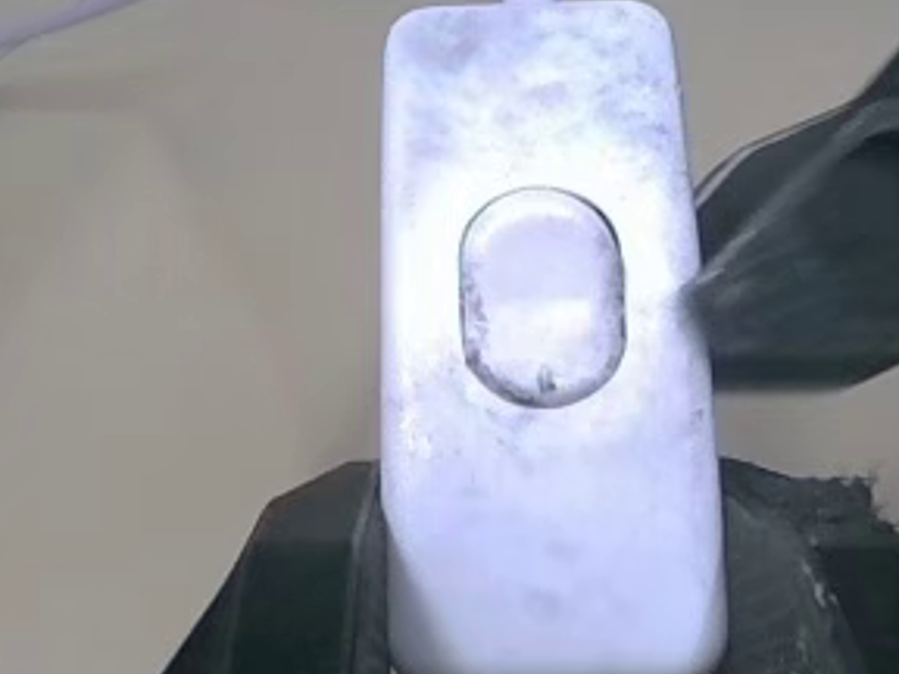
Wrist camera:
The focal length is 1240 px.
Operator: the switch seen at 554,338 how wide
In metres, please.
Robot: About 0.012 m
